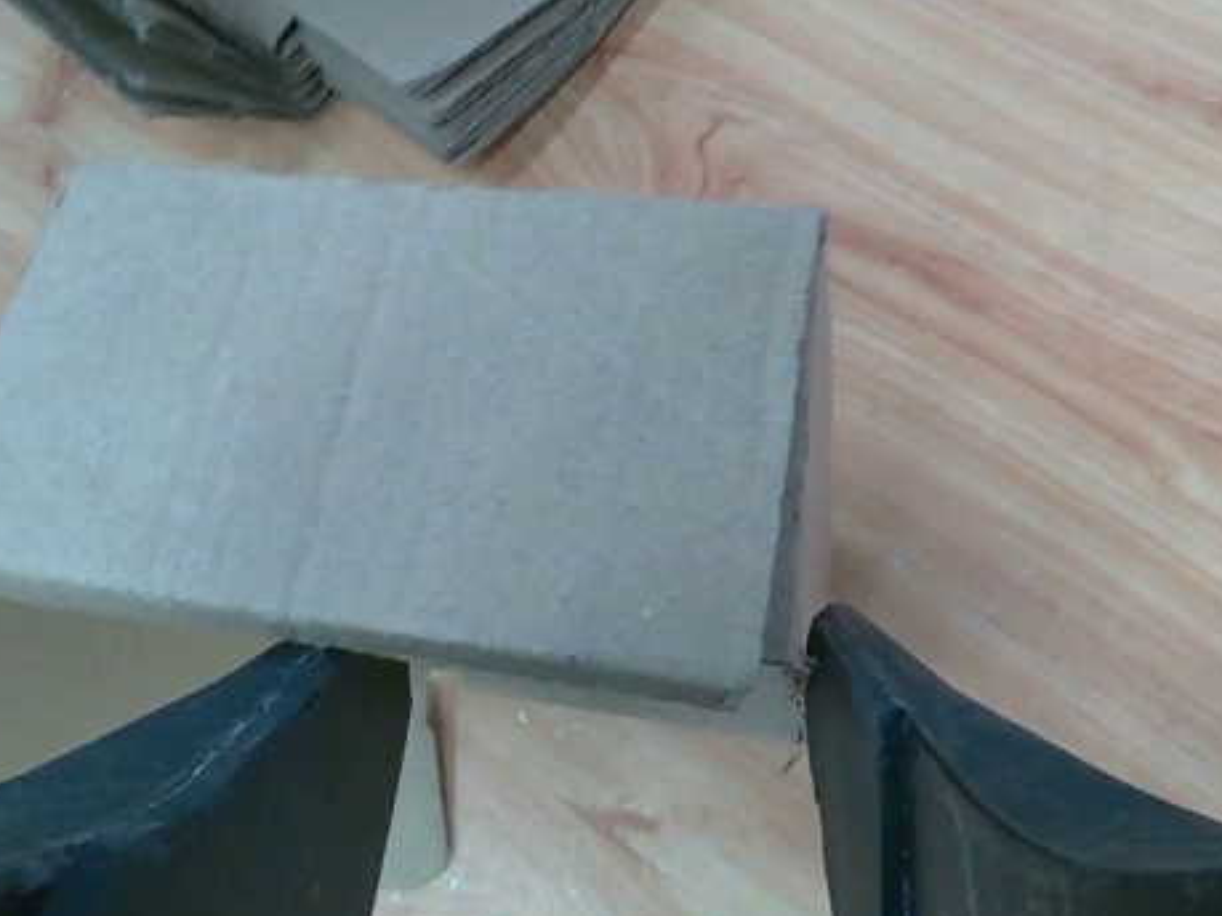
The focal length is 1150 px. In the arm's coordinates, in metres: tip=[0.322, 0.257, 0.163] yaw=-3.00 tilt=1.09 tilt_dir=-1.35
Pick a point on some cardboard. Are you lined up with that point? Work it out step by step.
Cardboard: pixel (398, 419)
Where the gripper would land if lowered straight down: (603, 616)
Error right in the image ~ -0.014 m
Error up in the image ~ 0.016 m
Image right, in the arm's axes = (cos(yaw), sin(yaw)) = (cos(-3.00), sin(-3.00)) = (-0.990, -0.141)
Image up, in the arm's axes = (-sin(yaw), cos(yaw)) = (0.141, -0.990)
Move = error right * image right + error up * image up = -0.014 * (-0.990, -0.141) + 0.016 * (0.141, -0.990) = (0.016, -0.014) m
New position = tip + move = (0.322, 0.257) + (0.016, -0.014) = (0.338, 0.243) m
Length of the move = sqrt(0.016**2 + (-0.014)**2) = 0.021 m
Lined up (within 0.02 m)? 0.021 >= 0.02, so no
